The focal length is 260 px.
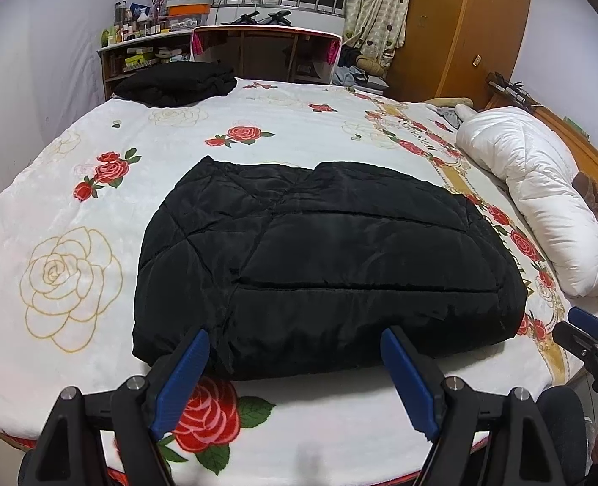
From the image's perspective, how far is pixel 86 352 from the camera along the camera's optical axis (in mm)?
201

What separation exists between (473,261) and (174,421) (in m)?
0.311

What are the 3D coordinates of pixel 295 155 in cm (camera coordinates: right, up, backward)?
(-0.7, 19.8, -56.9)

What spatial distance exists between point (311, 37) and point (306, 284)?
5.741 ft

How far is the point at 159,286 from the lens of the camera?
0.200 metres

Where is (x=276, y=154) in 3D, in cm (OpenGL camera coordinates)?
(-4.9, 19.8, -55.9)

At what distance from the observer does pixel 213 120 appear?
2.156ft

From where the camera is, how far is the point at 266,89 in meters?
0.980

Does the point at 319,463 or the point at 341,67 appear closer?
the point at 319,463

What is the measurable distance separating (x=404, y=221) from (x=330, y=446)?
0.241 m

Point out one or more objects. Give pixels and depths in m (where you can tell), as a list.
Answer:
- black puffy jacket [323,260]: 0.217 m
- bed [65,188]

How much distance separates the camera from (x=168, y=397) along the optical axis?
6.6 centimetres

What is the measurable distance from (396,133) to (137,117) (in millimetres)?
861

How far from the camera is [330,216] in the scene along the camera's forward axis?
0.245m

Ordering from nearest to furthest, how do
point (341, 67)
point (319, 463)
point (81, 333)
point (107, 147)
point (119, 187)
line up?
point (319, 463) → point (81, 333) → point (119, 187) → point (107, 147) → point (341, 67)

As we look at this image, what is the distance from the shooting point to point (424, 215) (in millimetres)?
269

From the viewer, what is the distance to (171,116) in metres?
0.647
